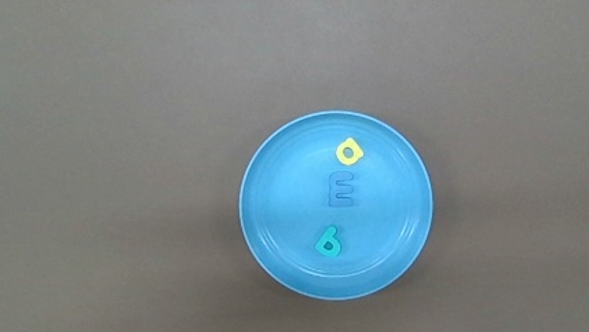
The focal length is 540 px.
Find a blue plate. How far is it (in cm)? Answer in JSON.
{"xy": [337, 201], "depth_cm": 56.1}
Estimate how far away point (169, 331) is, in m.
0.586
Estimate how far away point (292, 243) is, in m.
0.567
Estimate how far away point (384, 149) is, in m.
0.553
